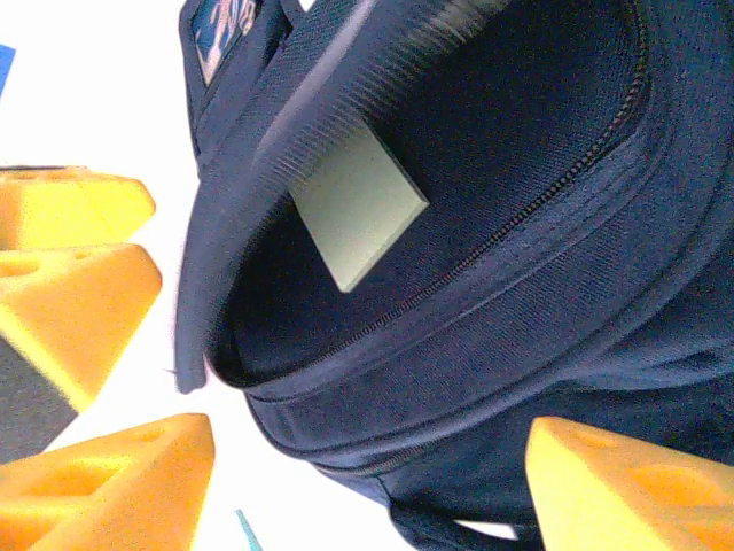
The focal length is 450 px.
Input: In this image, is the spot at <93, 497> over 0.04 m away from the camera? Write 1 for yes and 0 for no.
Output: 1
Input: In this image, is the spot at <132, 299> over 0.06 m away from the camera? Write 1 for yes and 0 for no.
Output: 1
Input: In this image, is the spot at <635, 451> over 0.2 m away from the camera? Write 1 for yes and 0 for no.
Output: 0
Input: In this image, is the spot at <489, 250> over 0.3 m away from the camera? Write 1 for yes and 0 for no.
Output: 0
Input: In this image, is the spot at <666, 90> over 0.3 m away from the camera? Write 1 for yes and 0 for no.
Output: 0
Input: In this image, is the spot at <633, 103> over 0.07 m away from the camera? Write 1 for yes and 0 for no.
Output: 1
